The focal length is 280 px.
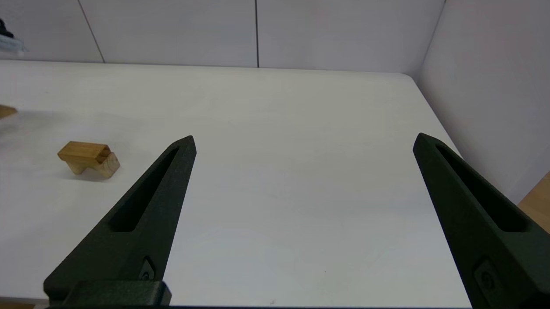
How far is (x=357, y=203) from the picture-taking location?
37.7cm

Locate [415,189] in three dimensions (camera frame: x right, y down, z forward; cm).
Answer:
(19.7, 4.9, 39.5)

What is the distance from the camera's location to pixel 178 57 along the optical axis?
26.54 inches

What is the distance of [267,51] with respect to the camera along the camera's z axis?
25.55 inches

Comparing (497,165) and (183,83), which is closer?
(497,165)

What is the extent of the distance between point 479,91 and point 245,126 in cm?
39.2

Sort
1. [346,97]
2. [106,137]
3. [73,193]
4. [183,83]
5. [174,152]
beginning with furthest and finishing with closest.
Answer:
[183,83]
[346,97]
[106,137]
[73,193]
[174,152]

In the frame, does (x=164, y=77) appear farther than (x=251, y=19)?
Yes

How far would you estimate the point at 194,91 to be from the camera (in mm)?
608

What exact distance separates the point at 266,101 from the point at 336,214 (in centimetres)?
29.8

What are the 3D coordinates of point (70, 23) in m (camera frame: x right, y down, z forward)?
(-0.460, -0.296, 0.639)

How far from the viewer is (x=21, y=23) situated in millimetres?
648

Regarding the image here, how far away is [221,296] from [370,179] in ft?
0.833

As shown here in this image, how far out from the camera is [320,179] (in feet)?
1.345

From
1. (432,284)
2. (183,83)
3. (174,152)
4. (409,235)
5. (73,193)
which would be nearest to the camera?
(174,152)

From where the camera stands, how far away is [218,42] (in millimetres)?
643

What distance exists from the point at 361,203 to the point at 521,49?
0.982ft

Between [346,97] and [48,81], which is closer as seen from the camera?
[346,97]

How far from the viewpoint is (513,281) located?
67 millimetres

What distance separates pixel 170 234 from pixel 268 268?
0.239 metres

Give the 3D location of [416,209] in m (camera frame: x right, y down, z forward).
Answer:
(0.187, 0.073, 0.369)

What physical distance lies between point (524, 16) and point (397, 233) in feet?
1.107

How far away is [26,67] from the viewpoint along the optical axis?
698 millimetres
